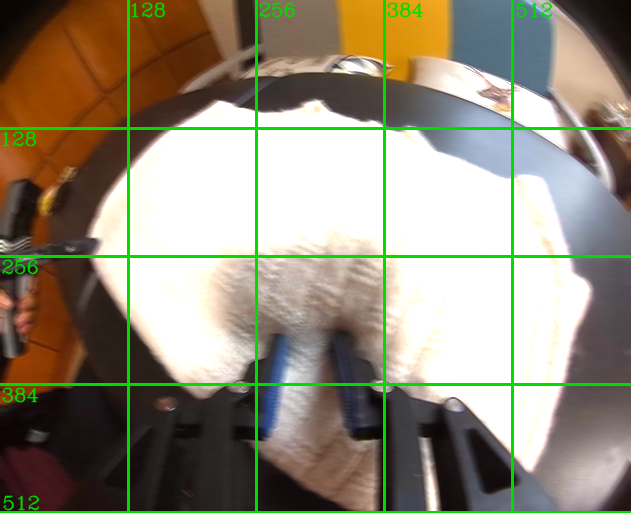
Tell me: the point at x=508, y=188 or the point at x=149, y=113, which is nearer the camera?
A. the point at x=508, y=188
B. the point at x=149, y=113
A. the point at x=508, y=188
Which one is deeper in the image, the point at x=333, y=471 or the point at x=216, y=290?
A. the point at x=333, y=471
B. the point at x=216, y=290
B. the point at x=216, y=290
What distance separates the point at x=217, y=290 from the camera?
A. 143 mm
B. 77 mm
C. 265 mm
A. 143 mm
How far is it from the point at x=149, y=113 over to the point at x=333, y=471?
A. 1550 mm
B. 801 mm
B. 801 mm
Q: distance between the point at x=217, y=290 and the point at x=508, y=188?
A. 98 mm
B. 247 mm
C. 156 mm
B. 247 mm
